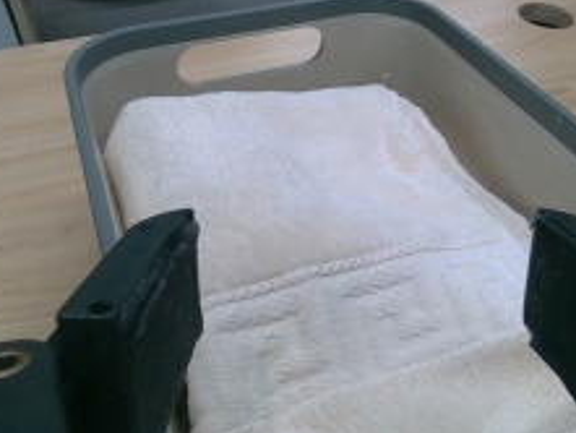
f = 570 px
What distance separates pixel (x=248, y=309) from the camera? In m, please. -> Close to 0.189 metres.
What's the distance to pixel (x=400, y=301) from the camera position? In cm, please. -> It's 20.3 centimetres away.
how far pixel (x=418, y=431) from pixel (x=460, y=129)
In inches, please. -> They're about 7.0 inches apart.
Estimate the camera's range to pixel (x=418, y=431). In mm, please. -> That's 173 millimetres.
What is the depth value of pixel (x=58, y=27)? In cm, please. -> I'd estimate 160.8 centimetres.
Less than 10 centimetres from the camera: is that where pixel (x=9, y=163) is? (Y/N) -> N.
